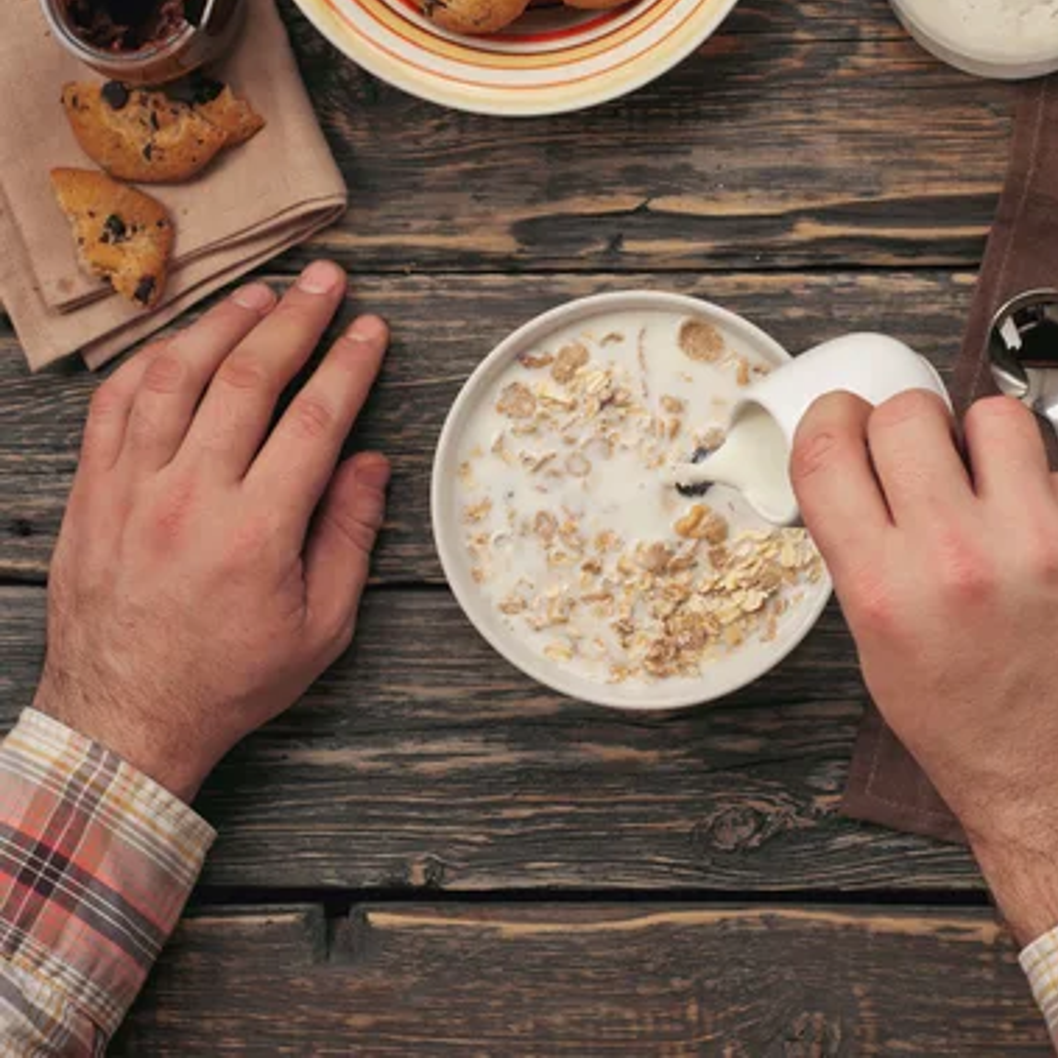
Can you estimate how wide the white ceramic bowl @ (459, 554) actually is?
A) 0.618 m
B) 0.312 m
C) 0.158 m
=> C
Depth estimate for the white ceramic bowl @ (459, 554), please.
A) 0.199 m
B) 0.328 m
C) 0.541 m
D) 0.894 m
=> D
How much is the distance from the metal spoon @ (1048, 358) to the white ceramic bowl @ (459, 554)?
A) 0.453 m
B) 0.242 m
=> B
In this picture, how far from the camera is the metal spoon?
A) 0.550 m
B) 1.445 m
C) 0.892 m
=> C
